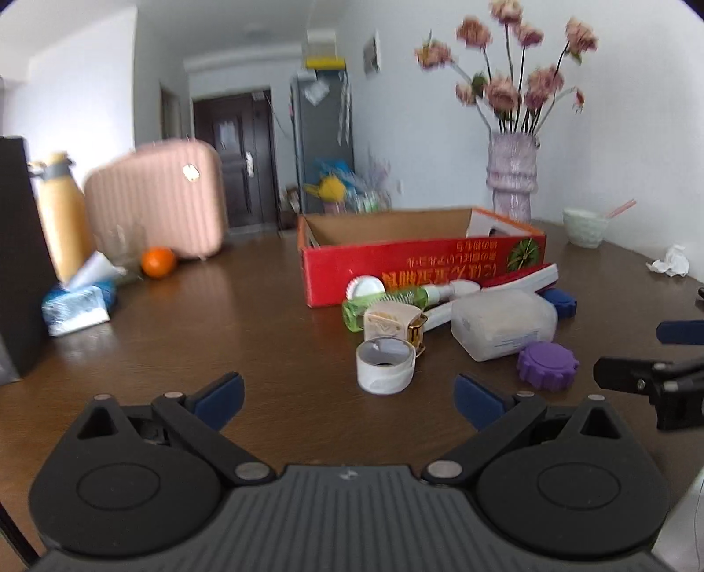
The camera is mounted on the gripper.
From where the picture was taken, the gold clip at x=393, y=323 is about 10.3 inches away.
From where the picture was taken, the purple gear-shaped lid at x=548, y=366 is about 8.5 inches away.
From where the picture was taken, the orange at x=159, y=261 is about 20.0 inches away.
